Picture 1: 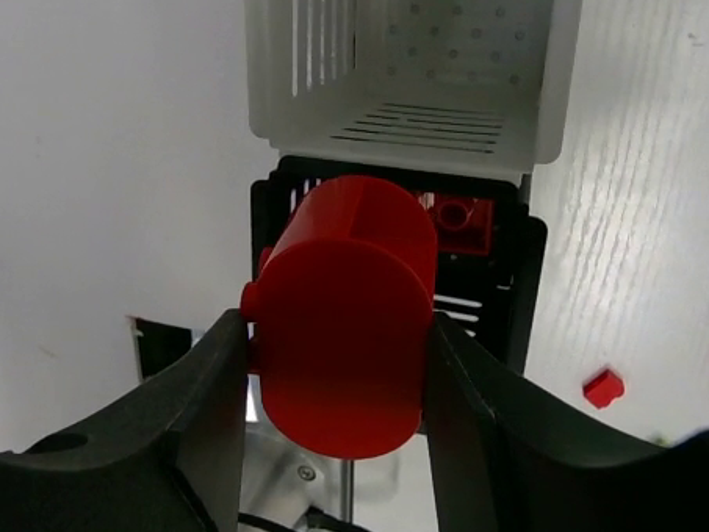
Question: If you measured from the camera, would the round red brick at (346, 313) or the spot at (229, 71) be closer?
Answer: The round red brick at (346, 313)

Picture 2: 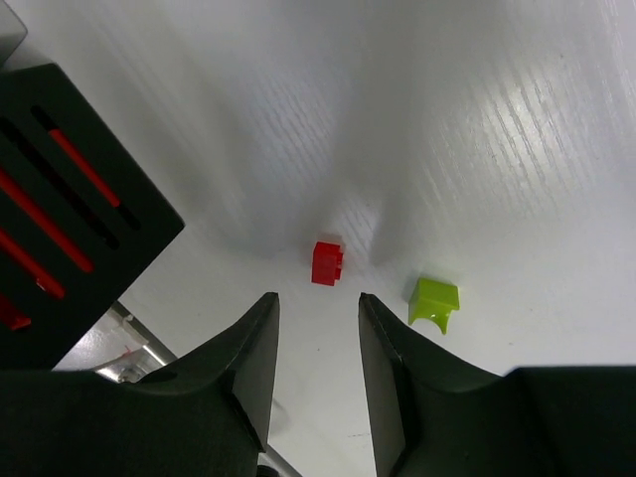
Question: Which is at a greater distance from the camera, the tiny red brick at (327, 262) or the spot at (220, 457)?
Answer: The tiny red brick at (327, 262)

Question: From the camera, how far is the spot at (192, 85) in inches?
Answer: Around 5.2 inches

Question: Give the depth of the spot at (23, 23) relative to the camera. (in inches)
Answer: Around 5.1 inches

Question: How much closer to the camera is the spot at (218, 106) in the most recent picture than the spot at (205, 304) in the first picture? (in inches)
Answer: 7.8 inches

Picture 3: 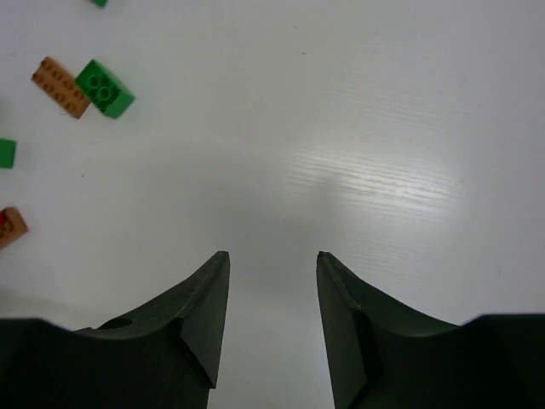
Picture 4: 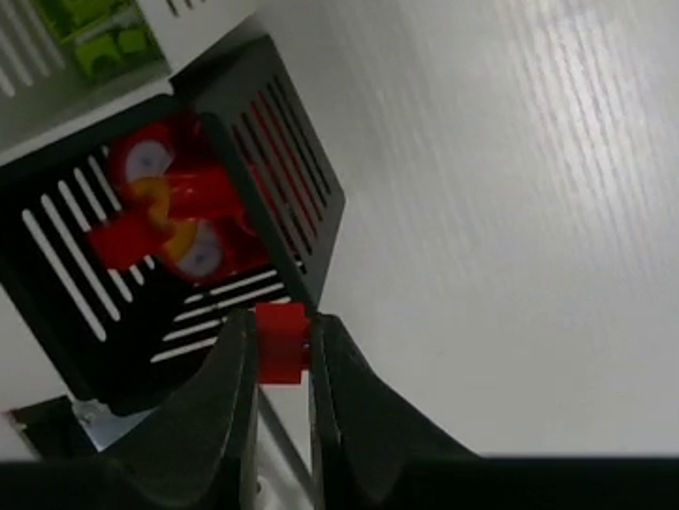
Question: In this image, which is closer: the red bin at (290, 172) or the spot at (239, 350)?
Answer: The spot at (239, 350)

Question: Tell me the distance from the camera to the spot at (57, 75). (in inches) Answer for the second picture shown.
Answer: Around 5.3 inches

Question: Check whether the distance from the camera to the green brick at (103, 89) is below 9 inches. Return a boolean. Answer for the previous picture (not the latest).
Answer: False

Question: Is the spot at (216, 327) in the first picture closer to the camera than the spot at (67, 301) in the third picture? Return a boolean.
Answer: True

